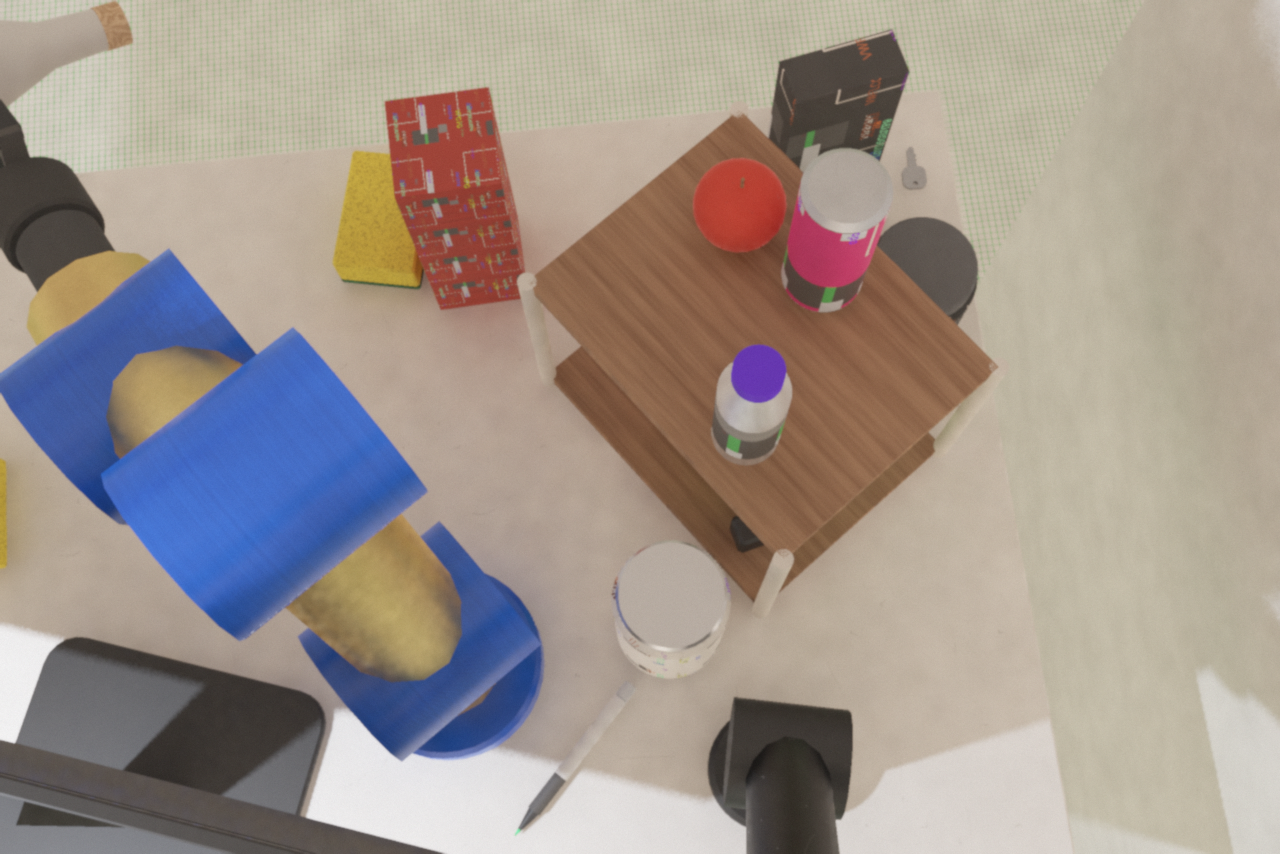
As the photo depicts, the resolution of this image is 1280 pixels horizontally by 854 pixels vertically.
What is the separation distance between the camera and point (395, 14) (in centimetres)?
191.0

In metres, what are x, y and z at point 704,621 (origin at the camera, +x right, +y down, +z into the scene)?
(0.042, 0.128, 0.934)

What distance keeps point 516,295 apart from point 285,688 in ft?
1.159

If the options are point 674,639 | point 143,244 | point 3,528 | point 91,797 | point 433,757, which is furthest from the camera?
point 143,244

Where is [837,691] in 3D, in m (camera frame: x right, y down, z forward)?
(0.148, 0.198, 1.061)

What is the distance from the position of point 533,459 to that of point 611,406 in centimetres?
7.4

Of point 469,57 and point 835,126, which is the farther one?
point 469,57

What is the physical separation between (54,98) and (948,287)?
1.346 metres

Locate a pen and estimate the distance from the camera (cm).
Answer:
(577, 754), 104.0 cm

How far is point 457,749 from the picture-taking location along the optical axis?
101.8 centimetres

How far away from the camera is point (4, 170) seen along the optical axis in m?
0.845

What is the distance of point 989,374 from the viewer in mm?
913

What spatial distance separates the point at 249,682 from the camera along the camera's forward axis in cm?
105.8

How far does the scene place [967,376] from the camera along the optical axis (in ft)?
2.996

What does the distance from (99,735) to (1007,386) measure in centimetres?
102.9

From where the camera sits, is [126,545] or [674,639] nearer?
[674,639]

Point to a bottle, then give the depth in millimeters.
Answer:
(751, 405), 798 millimeters

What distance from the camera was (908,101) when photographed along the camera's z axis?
1197 mm

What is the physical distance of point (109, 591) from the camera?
108.8 cm
